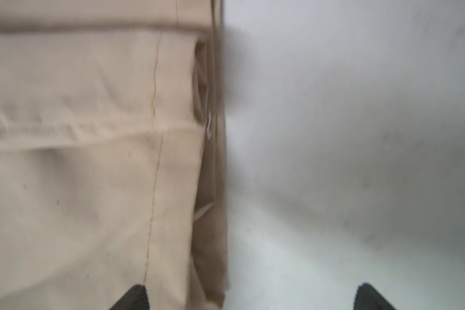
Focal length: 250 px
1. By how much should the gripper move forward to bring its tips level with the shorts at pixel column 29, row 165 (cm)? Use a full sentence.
To be level with the shorts at pixel column 29, row 165, the gripper must still advance 7.7 centimeters.
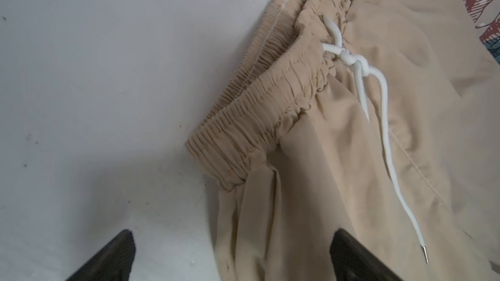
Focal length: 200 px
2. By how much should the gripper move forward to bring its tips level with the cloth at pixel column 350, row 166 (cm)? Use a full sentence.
To be level with the cloth at pixel column 350, row 166, the gripper must still advance 5.6 centimeters.
